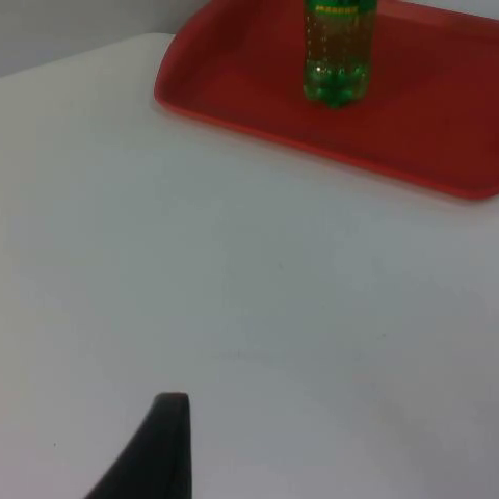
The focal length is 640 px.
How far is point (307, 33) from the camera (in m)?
0.586
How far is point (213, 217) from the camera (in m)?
0.546
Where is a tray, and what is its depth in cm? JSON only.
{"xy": [451, 146], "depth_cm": 56.7}
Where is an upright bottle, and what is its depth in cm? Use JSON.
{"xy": [339, 53], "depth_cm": 57.8}
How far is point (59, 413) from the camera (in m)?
0.442
